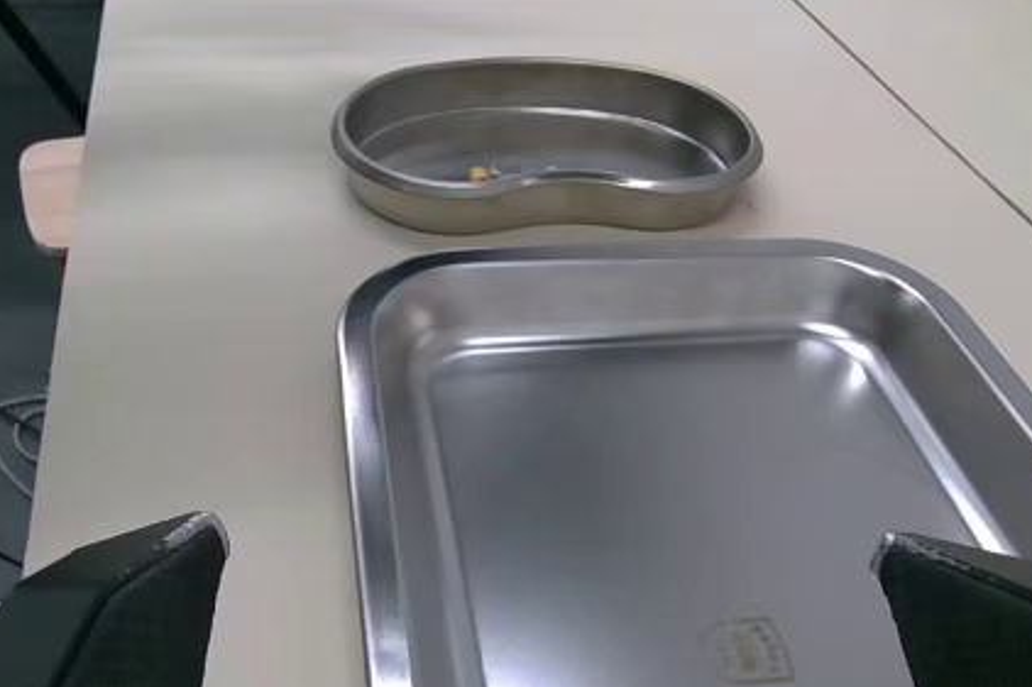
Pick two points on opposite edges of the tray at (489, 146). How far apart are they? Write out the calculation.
True size ≈ 17.1 cm
Edge pixels: (336, 150), (759, 139)
Size in the image = √((759 − 336)² + (150 − 139)²) = 423 px
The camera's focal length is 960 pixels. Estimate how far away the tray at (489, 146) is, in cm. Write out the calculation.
Depth = focal length × true size / size in the image = 960 × 17.1 / 423 = 38.8 cm
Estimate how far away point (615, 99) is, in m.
0.436
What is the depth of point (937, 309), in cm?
31.7
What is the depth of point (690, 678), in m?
0.241
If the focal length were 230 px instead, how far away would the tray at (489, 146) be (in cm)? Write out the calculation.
Depth = focal length × true size / size in the image = 230 × 17.1 / 423 = 9.3 cm
